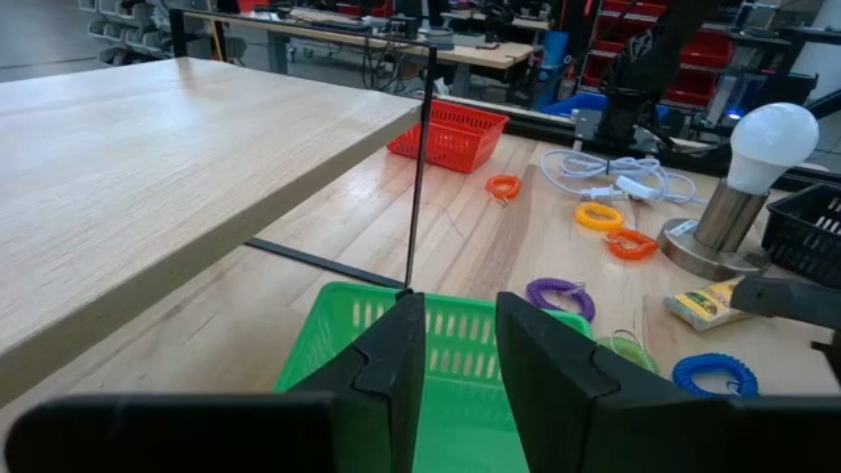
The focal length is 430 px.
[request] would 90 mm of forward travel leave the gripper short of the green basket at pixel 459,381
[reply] yes
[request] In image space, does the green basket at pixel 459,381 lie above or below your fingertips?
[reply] below
